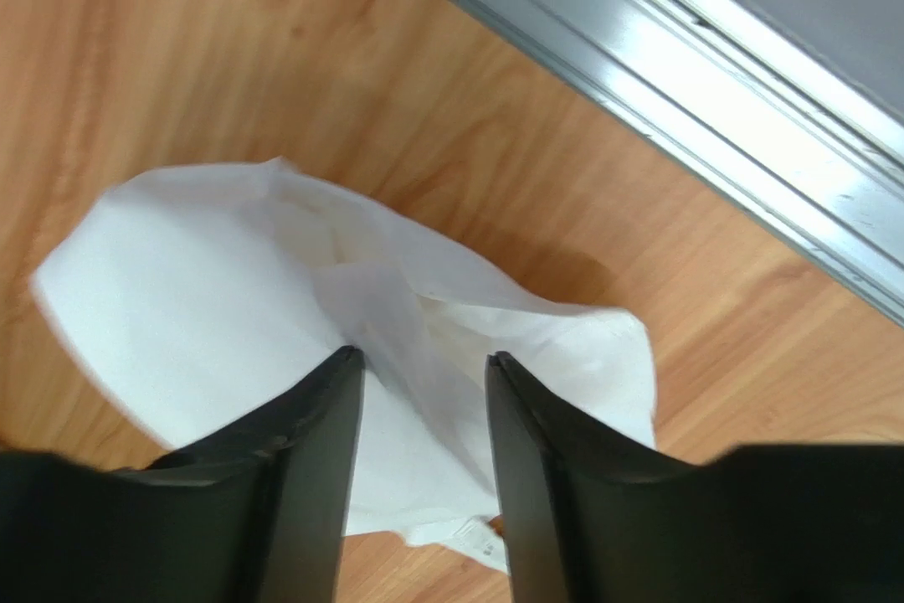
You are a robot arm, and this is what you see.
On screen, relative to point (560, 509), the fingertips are higher.
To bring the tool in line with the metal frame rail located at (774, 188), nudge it right.
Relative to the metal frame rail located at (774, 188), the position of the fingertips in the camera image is lower.
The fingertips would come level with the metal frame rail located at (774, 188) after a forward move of 5.5 cm.
